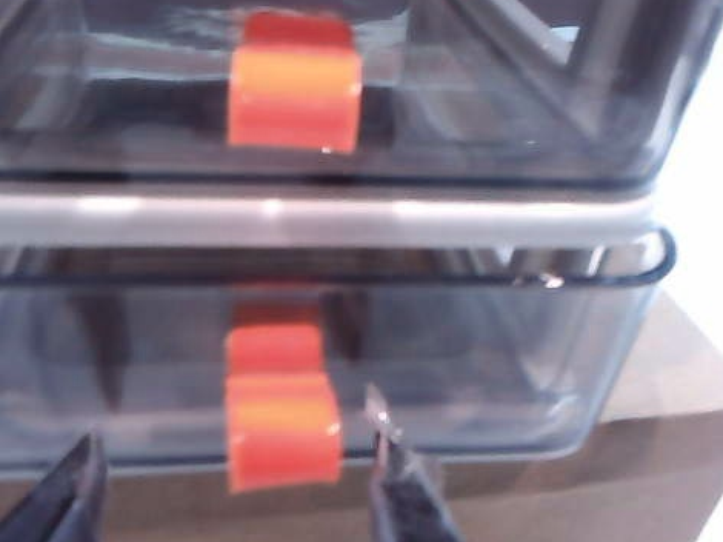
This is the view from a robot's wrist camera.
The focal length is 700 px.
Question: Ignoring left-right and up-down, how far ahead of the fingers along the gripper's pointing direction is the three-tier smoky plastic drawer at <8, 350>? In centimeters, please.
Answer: 2.8 cm

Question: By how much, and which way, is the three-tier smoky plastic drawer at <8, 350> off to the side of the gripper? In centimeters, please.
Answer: 4.3 cm left

